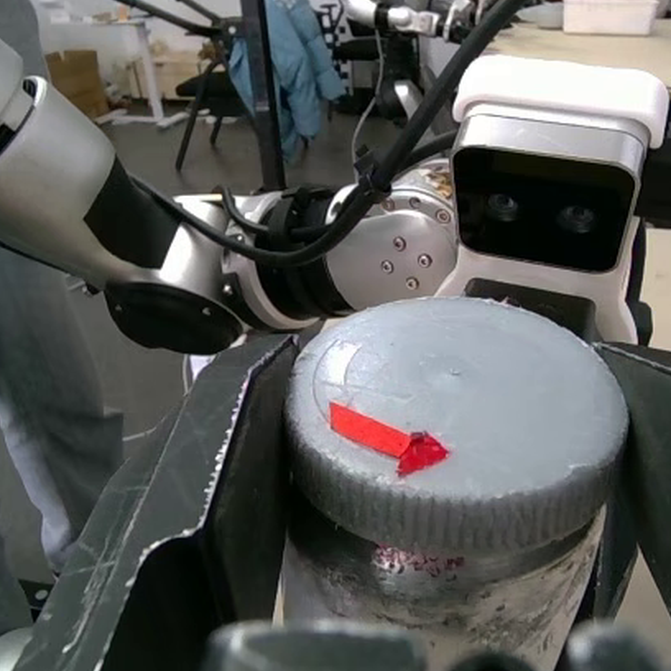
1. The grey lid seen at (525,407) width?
Approximately 4.3cm
